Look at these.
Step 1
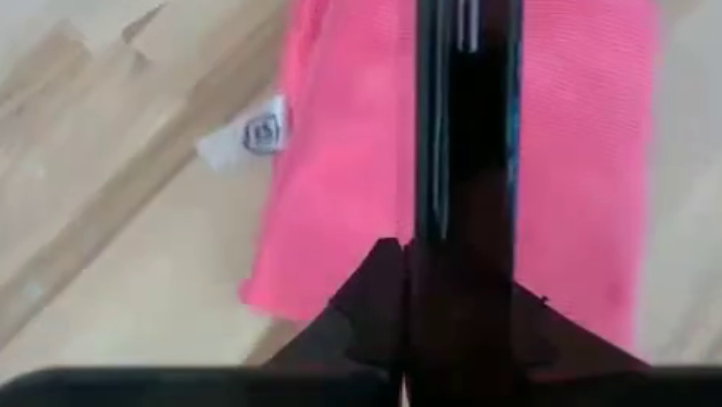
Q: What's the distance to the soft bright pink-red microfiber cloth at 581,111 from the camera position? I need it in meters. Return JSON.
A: {"value_m": 0.20}
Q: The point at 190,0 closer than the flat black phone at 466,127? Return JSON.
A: {"value": false}
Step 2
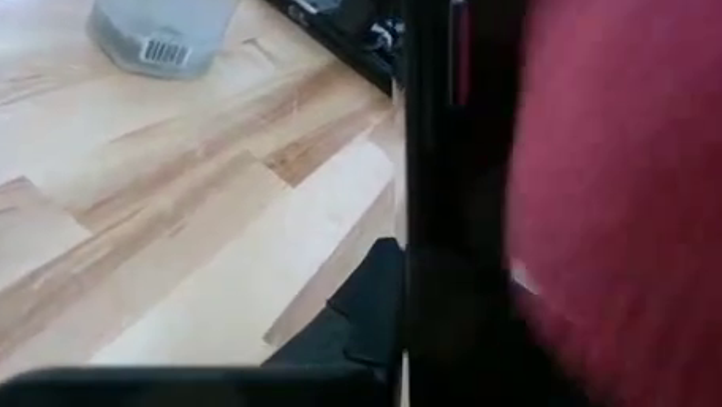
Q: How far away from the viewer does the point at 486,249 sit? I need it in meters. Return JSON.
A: {"value_m": 0.07}
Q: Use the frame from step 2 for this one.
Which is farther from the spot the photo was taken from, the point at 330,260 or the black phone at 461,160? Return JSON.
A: {"value": "point at 330,260"}
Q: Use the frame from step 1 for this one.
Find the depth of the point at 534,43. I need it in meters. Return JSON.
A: {"value_m": 0.20}
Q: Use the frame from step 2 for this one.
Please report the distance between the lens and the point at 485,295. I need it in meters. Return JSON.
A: {"value_m": 0.07}
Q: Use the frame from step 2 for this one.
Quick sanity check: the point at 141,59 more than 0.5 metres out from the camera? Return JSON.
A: {"value": false}
